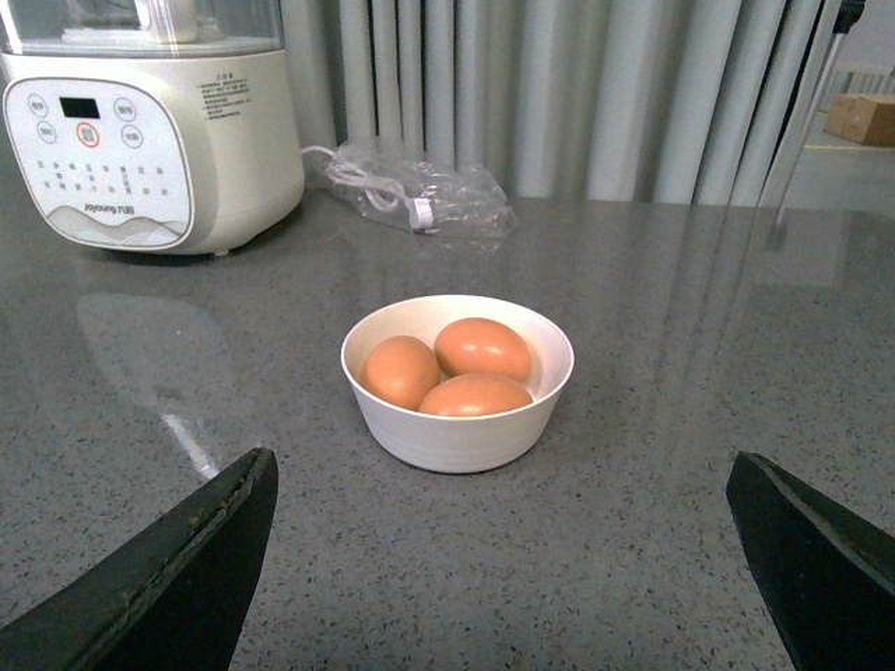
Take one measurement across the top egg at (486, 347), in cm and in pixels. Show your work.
Physical size ≈ 5.3 cm
Endpoints: (435, 343), (530, 352)
Size in the image = √((530 - 435)² + (352 - 343)²) = 95 px
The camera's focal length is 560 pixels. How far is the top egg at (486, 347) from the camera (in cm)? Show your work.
Depth = focal length · physical size / size in the image = 560 · 5.3 / 95 = 31.2 cm
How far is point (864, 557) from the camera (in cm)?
7.2
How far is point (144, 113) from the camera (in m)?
0.409
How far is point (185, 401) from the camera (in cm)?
32.3
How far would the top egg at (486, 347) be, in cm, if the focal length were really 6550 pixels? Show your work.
Depth = focal length · physical size / size in the image = 6550 · 5.3 / 95 = 365.4 cm
